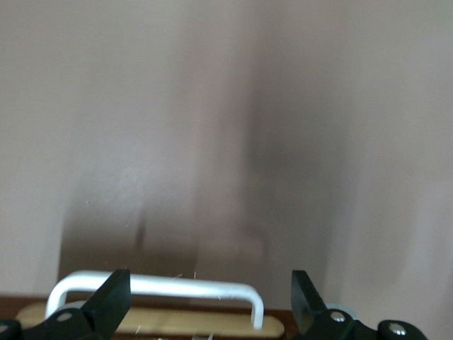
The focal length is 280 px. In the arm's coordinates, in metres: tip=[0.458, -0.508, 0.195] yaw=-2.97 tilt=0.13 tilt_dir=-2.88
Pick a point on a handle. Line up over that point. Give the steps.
Handle: at (85, 280)
Going straight down, the gripper lands at: (202, 208)
Error right in the image ~ -0.109 m
Error up in the image ~ -0.039 m
Image right, in the arm's axes = (cos(yaw), sin(yaw)) = (cos(-2.97), sin(-2.97)) = (-0.985, -0.171)
Image up, in the arm's axes = (-sin(yaw), cos(yaw)) = (0.171, -0.985)
Move = error right * image right + error up * image up = -0.109 * (-0.985, -0.171) + (-0.039) * (0.171, -0.985) = (0.101, 0.057) m
Target = tip + move = (0.458, -0.508) + (0.101, 0.057) = (0.559, -0.451) m
Distance to move = sqrt(0.101**2 + 0.057**2) = 0.116 m
Lined up before moving (within 0.02 m)? 0.116 >= 0.02, so no
